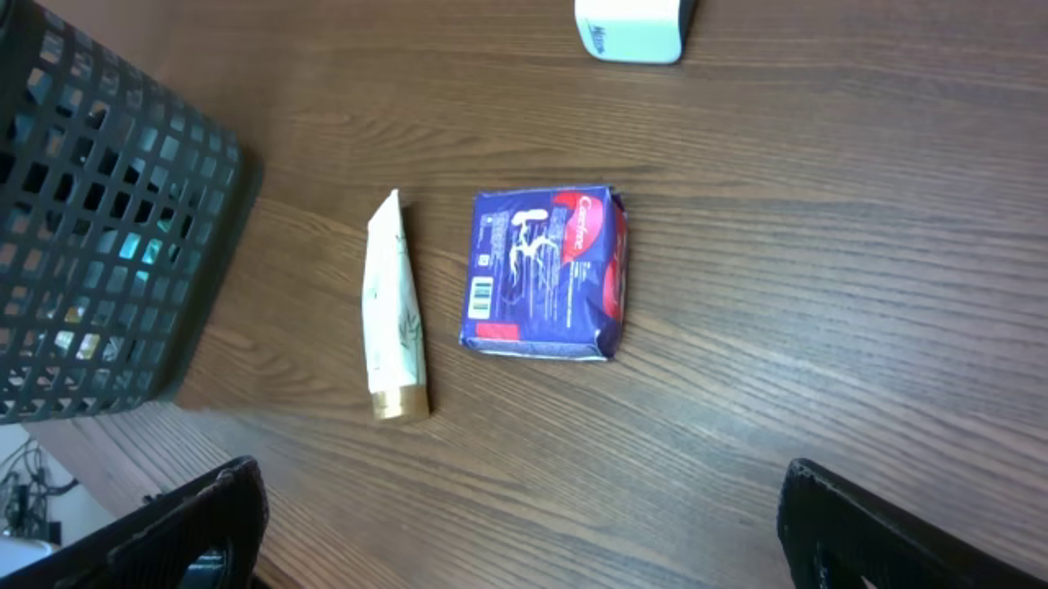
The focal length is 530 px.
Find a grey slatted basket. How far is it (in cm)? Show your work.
Pixel: (128, 179)
Endpoints: (130, 408), (131, 66)
Size in the image = sqrt((131 - 130)^2 + (408 - 66)^2) = 342 px
Real size ≈ 36.2 cm
Depth = focal length * real size / size in the image = 530 * 36.2 / 342 = 56.1 cm
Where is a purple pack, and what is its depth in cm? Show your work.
Pixel: (547, 246)
Endpoints: (539, 357), (550, 189)
Size in the image = sqrt((550 - 539)^2 + (357 - 189)^2) = 168 px
Real size ≈ 13.0 cm
Depth = focal length * real size / size in the image = 530 * 13.0 / 168 = 41.0 cm
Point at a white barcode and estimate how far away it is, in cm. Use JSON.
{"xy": [482, 285], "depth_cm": 42.3}
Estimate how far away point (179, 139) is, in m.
0.55
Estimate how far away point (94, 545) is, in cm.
6.2
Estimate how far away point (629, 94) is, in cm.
46.7
